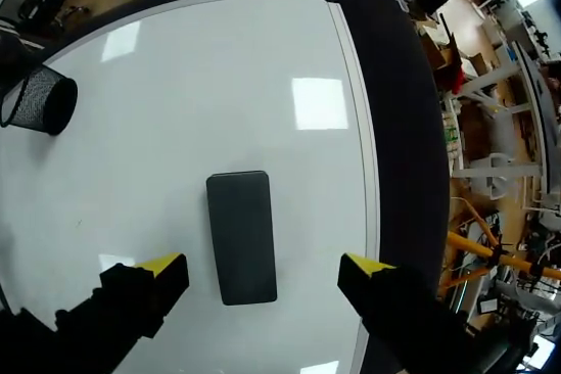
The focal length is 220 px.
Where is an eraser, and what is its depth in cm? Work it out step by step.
Location: (242, 236)
Endpoints: (212, 240), (272, 236)
Apparent span = √((272 − 212)² + (240 − 236)²) = 60 px
True span ≈ 4.6 cm
Depth = focal length × true span / apparent span = 220 × 4.6 / 60 = 16.9 cm
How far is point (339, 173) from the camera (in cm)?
19.8
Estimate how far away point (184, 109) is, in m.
0.20
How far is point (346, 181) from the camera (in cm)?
19.8
